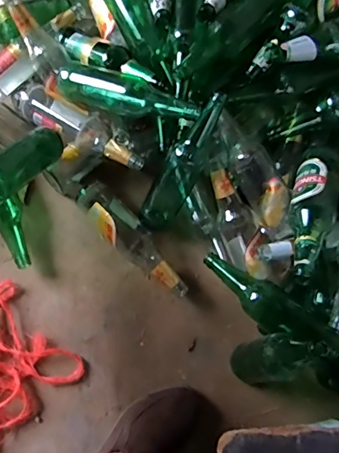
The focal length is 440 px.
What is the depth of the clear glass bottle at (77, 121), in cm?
80.7
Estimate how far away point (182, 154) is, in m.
0.730
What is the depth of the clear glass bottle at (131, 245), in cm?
79.2
